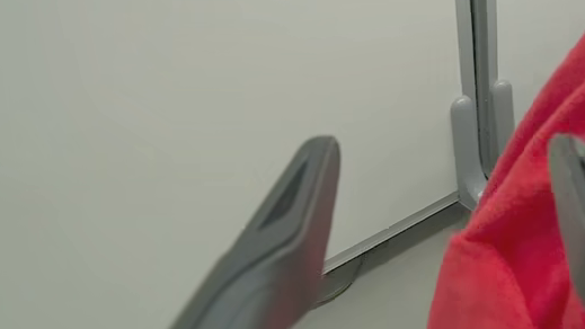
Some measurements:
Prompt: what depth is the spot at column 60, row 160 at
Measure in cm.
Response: 63.3 cm

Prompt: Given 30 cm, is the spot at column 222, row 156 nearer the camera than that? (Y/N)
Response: N

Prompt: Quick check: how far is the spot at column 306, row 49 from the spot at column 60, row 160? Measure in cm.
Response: 27.4 cm

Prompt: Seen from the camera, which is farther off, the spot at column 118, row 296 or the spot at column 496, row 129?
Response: The spot at column 496, row 129

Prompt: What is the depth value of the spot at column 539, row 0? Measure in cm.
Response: 77.5 cm

